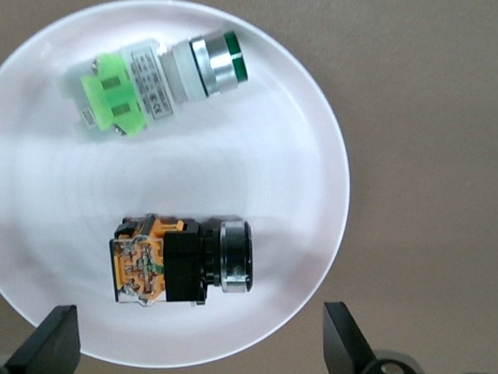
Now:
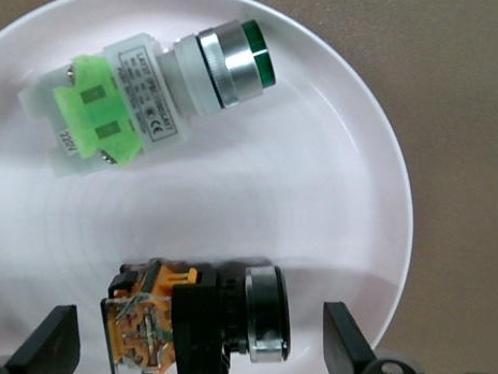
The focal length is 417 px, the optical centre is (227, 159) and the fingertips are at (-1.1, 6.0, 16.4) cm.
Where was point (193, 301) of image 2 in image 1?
[180, 243]
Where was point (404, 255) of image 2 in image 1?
[342, 218]
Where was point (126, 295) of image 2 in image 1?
[128, 237]
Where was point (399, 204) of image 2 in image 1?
[340, 179]
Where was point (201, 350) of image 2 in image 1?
[185, 280]
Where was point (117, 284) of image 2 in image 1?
[121, 230]
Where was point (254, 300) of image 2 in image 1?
[227, 245]
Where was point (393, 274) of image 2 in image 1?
[334, 233]
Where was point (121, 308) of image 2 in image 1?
[125, 247]
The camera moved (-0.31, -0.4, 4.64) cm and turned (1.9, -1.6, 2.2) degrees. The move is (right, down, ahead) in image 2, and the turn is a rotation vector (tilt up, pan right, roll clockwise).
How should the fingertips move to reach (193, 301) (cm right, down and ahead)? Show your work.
Same point in image 1: (180, 243)
Lens distortion: small
Corrected for the turn = (180, 243) rotated by (-1.9, 1.6, -2.2) degrees = (195, 259)
Shift in y = 259 - 301 = -42 px
Pixels from centre = 259 - 159 = 100 px
Depth = (focal length × move down - pixels from centre × move ahead) / shift = (417 × (-0.4) - 100 × 4.64) / (-42) = (-166.8 - 464) / (-42) = -630.8 / (-42) = 15.0 cm
Right of the camera = (x - centre x) × depth / focal length = (193 - 227) × 15.0 / 417 = -1.2 cm
Down from the camera = (y - centre y) × depth / focal length = (301 - 159) × 15.0 / 417 = 5.1 cm
Offset = (right, down, depth) - fingertips = (-1.2, 5.1, 15.0) - (-1.1, 6.0, 16.4) = (-0.1, -0.9, -1.4) cm
If I closed now, would that point be between the fingertips? maybe
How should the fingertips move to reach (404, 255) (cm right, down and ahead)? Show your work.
Same point in image 1: (342, 218)
Lens distortion: small
Corrected for the turn = (342, 218) rotated by (-1.9, 1.6, -2.2) degrees = (358, 228)
Shift in x = 358 - 404 = -46 px
Pixels from centre = 358 - 227 = 131 px
Depth = (focal length × move right - pixels from centre × move ahead) / shift = (417 × (-0.31) - 131 × 4.64) / (-46) = (-129.27 - 607.84) / (-46) = -737.11 / (-46) = 16.0 cm
Right of the camera = (x - centre x) × depth / focal length = (404 - 227) × 16.0 / 417 = 6.8 cm
Down from the camera = (y - centre y) × depth / focal length = (255 - 159) × 16.0 / 417 = 3.7 cm
Offset = (right, down, depth) - fingertips = (6.8, 3.7, 16.0) - (-1.1, 6.0, 16.4) = (7.9, -2.3, -0.4) cm
If I closed now, would that point be between the fingertips? no
